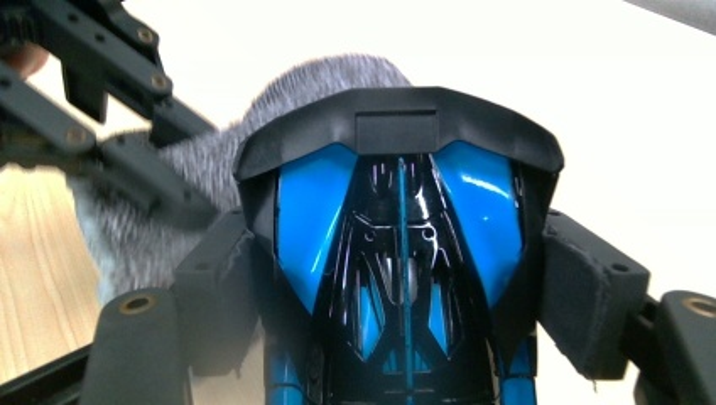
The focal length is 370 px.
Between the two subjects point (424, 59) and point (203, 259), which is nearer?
point (203, 259)

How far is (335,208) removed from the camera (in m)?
0.076

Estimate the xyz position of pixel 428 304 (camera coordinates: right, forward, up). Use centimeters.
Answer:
(1.5, 7.7, -2.1)

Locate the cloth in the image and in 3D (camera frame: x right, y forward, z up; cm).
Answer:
(195, 169), at (-5.5, 12.4, 1.1)

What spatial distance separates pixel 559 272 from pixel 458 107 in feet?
0.127

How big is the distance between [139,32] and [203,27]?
267mm

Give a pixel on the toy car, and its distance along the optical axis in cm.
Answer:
[397,243], 7.7 cm

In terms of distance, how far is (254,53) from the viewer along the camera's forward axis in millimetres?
341

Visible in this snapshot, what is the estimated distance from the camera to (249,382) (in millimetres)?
187

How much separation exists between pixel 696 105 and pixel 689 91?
0.050 feet

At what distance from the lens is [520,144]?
0.072 m

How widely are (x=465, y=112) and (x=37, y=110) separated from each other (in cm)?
12.3

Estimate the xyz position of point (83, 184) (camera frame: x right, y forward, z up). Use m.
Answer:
(-0.093, 0.123, 0.006)

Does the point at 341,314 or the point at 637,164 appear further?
the point at 637,164

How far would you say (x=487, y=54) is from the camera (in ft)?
1.041

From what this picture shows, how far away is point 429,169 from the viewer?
0.248 ft

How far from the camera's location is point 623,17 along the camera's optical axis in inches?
13.16

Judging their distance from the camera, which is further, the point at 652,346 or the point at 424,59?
the point at 424,59

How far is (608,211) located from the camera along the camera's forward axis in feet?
0.747
